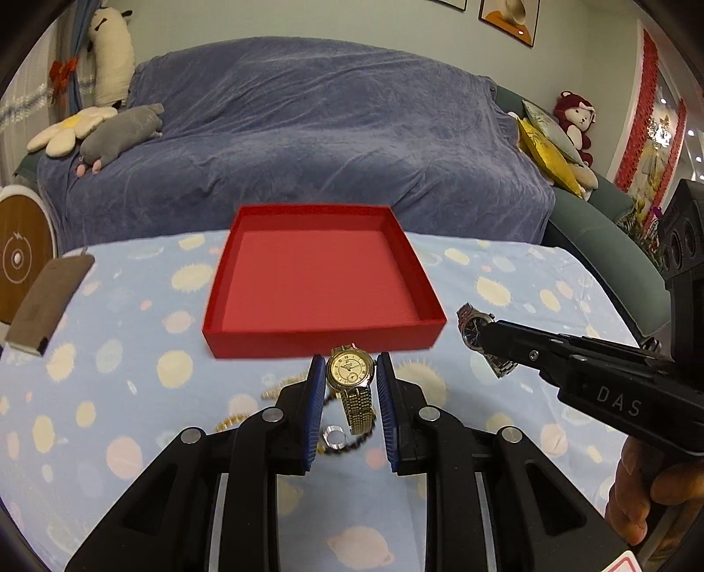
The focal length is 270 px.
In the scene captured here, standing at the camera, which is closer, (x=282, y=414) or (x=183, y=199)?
(x=282, y=414)

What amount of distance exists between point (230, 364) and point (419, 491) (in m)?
0.216

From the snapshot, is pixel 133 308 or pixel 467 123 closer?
pixel 133 308

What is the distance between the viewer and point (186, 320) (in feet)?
0.912

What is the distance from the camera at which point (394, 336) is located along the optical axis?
0.269 m

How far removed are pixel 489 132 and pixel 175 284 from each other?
1474 millimetres

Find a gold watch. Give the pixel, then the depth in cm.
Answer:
(350, 372), 11.4 cm

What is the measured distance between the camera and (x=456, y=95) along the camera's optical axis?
3.570ft

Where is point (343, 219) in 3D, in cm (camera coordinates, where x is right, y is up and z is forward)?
(-1.6, 12.3, 42.8)

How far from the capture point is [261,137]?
817mm

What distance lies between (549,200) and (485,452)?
1341 mm

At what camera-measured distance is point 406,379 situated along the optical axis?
0.881 feet

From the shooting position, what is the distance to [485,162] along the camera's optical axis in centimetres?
95.3

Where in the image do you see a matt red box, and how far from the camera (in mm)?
[323, 343], 257 mm

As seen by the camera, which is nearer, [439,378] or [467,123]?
[439,378]

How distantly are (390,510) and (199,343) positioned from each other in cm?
25.0

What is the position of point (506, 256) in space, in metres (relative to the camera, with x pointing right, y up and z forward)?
(0.304, 0.078, 0.478)

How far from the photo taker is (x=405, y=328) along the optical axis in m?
0.262

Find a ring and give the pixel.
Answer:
[334,439]

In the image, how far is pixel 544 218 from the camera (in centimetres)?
98.2
